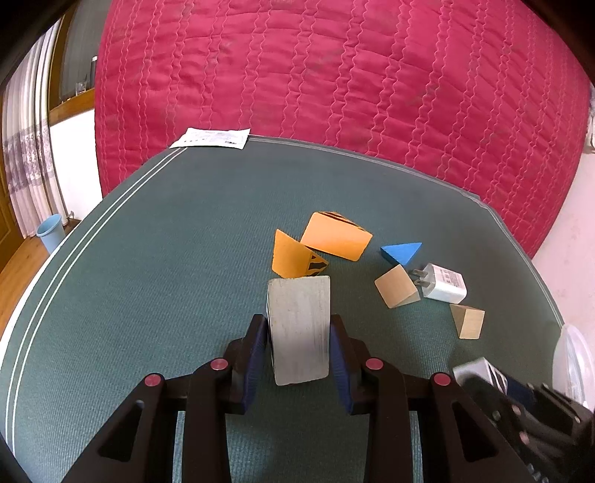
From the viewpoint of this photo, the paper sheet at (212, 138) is 0.38 metres away.
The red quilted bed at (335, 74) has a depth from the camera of 0.37 metres.
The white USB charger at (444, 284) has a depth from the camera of 0.18 metres.
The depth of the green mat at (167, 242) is 0.19 metres.
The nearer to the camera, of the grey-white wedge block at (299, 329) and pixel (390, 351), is the grey-white wedge block at (299, 329).
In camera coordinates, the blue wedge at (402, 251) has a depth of 0.19 metres.
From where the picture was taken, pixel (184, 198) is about 0.24 metres away.
